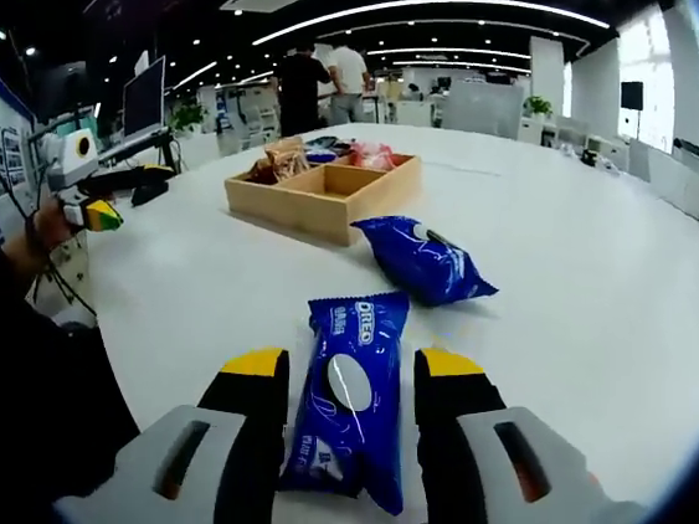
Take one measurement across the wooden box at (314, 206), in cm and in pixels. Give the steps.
Actual span: about 23.8 cm
Opposite edges: (250, 216), (419, 190)
Span in the image = sqrt((419 - 250)^2 + (216 - 190)^2) = 171 px
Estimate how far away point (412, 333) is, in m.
0.16
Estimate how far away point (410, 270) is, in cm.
17.4
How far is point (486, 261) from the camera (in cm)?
21.6
